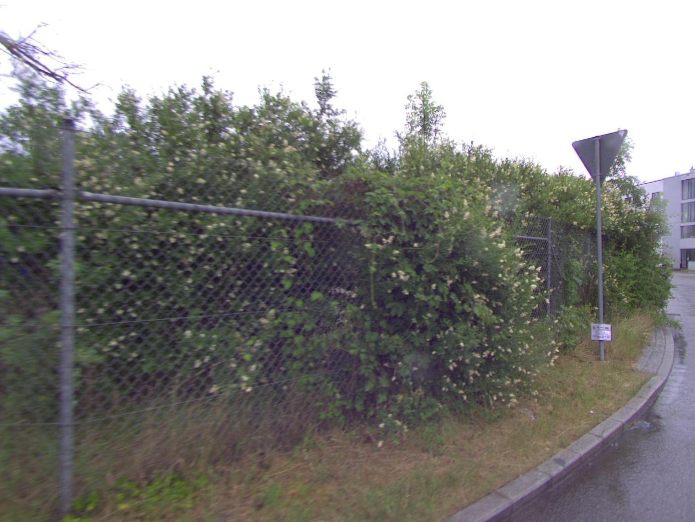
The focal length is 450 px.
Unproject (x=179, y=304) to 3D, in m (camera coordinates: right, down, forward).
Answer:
(-1.29, 0.32, 3.58)

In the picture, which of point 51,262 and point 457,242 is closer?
point 51,262

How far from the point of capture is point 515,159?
657cm

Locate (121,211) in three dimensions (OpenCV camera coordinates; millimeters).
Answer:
(-1503, -318, 3144)

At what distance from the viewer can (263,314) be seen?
3.67 m

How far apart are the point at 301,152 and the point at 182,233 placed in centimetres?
126

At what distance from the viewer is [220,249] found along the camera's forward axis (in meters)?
3.73

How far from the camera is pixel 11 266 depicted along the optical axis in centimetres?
332

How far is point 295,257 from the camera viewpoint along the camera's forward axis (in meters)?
3.62

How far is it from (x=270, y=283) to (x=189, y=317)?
0.82 m

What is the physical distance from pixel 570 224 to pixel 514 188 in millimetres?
1788

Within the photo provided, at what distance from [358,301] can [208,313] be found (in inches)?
49.5

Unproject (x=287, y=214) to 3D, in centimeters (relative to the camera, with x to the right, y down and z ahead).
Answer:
(-43, -32, 333)

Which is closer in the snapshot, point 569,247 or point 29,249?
point 29,249

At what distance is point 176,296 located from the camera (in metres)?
3.58

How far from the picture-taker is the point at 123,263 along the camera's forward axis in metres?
3.58

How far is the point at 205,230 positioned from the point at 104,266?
32.2 inches

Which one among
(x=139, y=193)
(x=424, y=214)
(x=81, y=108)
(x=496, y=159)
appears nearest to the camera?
(x=139, y=193)

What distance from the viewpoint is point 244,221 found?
354 cm

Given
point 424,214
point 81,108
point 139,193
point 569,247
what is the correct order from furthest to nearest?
point 569,247, point 424,214, point 81,108, point 139,193

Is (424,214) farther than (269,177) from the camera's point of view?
Yes

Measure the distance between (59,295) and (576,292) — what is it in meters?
7.46

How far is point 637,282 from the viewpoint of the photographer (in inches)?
406
